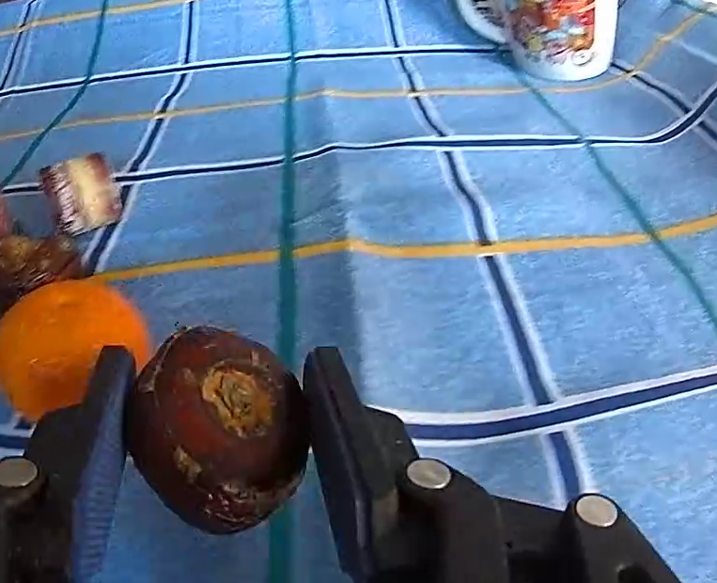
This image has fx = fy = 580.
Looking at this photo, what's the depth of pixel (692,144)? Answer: 26.6 centimeters
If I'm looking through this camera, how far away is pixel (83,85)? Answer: 36.9 centimeters
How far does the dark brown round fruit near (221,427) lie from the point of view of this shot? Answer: 9.9 centimeters
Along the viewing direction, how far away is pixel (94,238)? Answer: 22.6 centimeters
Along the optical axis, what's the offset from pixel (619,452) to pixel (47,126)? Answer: 17.5 centimeters
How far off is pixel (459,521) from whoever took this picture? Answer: 7.5 centimeters
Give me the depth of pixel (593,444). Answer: 14.8 centimeters
